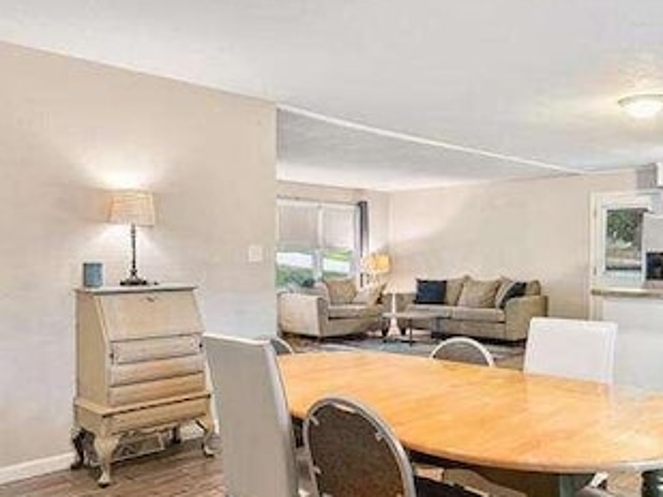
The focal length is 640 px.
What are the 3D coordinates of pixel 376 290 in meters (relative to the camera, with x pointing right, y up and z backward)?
(0.71, -0.68, -10.00)

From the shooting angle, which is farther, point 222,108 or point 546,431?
point 222,108

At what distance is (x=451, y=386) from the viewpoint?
225cm

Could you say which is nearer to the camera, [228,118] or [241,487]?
[241,487]

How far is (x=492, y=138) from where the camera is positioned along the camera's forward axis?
20.2 ft

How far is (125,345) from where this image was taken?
135 inches

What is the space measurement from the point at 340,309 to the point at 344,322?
196 millimetres

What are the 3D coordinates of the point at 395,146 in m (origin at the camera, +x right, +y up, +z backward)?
(0.67, 1.03, -6.65)

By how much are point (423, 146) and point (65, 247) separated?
4.01 metres

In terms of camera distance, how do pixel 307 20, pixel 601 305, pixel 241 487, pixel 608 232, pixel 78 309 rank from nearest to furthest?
pixel 241 487
pixel 307 20
pixel 78 309
pixel 601 305
pixel 608 232

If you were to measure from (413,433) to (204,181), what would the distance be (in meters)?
2.90

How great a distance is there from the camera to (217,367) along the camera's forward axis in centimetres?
211

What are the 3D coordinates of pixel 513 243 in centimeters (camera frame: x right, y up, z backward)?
(271, 6, -944)

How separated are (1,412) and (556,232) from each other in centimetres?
754

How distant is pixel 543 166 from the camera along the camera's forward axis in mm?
7972

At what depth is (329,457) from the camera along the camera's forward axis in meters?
1.77

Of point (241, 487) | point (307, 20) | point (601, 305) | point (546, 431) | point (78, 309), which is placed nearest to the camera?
point (546, 431)

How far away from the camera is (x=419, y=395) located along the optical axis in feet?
6.96

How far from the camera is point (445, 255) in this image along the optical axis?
1028 centimetres

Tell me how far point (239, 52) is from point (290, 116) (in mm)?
1699

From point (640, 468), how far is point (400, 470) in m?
0.56

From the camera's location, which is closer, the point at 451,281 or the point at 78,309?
the point at 78,309

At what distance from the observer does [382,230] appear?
11.0m
